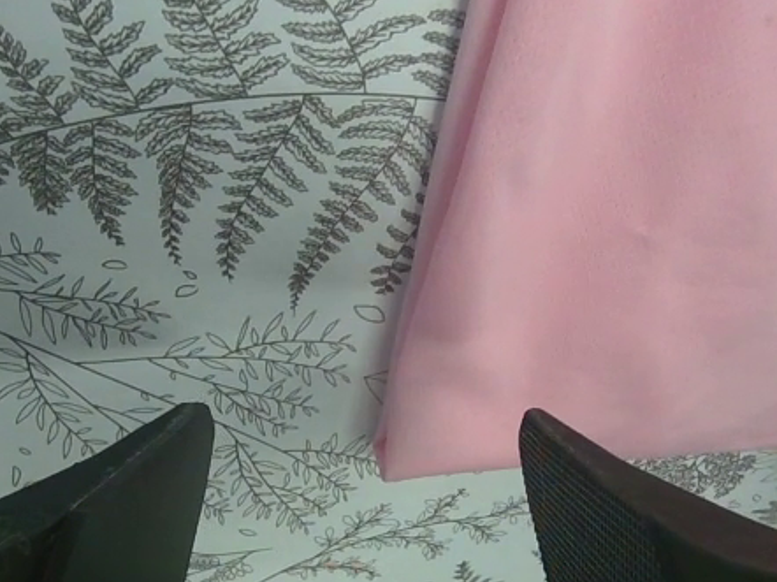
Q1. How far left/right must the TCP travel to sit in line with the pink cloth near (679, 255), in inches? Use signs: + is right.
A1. 3.2

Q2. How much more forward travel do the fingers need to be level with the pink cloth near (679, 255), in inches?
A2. 1.8

